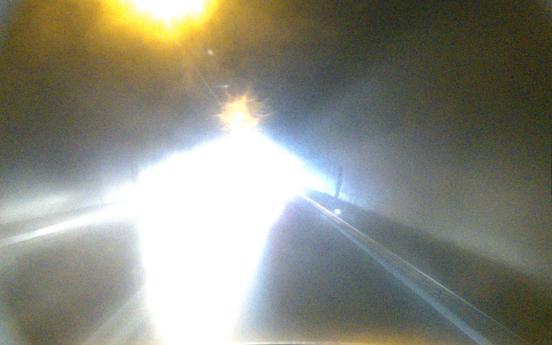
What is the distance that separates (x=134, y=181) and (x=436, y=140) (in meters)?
17.8

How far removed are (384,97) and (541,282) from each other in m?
8.68

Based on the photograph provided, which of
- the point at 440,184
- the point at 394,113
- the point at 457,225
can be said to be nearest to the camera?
the point at 457,225

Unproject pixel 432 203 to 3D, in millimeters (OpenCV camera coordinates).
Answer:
(3351, 719, 10230)

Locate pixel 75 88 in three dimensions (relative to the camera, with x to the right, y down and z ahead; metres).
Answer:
(-6.71, -2.54, 15.17)

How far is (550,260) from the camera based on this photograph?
231 inches

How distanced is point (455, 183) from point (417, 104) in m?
2.84

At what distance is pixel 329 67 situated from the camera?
54.5 feet

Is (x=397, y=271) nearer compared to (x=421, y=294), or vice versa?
(x=421, y=294)

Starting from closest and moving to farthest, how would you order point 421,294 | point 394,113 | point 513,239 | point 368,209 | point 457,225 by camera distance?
point 421,294, point 513,239, point 457,225, point 394,113, point 368,209

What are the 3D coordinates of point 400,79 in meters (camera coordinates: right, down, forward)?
(3.18, -2.28, 12.33)

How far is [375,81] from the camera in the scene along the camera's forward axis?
14.6m

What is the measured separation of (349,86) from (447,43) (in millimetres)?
9309

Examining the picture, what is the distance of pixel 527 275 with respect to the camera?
6262mm

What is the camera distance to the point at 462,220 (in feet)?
28.6

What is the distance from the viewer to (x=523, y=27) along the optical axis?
6588 millimetres

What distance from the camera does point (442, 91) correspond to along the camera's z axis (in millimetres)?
9688

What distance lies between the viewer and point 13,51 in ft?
37.8

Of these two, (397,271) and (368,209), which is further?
(368,209)

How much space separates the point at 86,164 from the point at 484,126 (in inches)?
556

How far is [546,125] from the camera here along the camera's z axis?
634cm

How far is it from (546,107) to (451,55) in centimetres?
286

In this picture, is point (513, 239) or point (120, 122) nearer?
point (513, 239)
